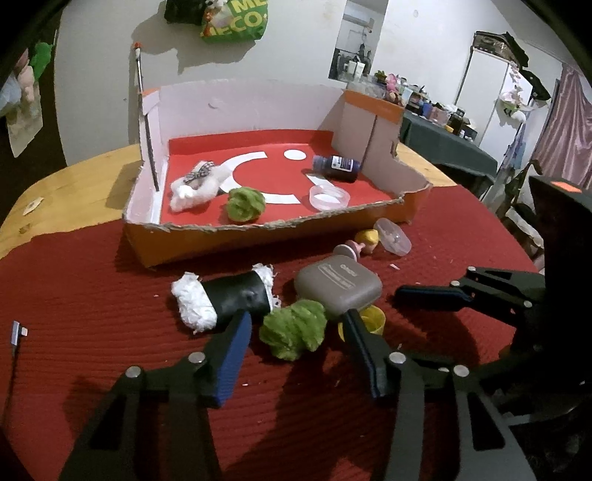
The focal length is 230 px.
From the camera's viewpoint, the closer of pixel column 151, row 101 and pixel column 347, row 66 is pixel column 151, row 101.
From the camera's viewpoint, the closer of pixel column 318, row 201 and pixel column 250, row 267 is pixel column 250, row 267.
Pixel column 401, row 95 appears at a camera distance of 105.8 cm.
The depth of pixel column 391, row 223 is 19.9 cm.
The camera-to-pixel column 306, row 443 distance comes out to 9.1 cm.
